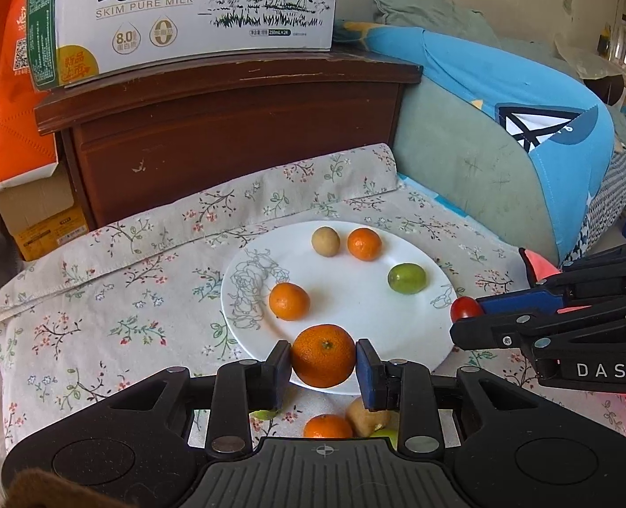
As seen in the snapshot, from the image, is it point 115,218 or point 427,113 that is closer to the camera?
point 115,218

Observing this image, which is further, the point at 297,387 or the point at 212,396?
the point at 297,387

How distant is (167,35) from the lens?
27.0 cm

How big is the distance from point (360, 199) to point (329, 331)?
31.7 centimetres

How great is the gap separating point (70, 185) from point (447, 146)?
53.2cm

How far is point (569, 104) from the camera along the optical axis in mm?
261

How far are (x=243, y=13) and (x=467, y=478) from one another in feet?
1.385

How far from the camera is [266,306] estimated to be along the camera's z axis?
0.264 m

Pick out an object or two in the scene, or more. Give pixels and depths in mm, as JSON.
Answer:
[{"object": "large orange", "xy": [324, 362], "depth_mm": 136}]

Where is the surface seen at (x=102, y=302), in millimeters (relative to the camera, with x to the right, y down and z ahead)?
(-194, 43, 258)

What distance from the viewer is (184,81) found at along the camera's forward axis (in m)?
0.264

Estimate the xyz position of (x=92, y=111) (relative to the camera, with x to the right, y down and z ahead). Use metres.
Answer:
(-0.197, -0.129, 0.228)

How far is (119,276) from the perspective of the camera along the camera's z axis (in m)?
0.287

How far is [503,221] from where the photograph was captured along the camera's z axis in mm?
390

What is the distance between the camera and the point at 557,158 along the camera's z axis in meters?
0.296

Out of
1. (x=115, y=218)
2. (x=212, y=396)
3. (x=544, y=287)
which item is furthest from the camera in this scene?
(x=115, y=218)

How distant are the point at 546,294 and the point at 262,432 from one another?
0.189 meters

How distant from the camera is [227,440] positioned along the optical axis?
60 mm
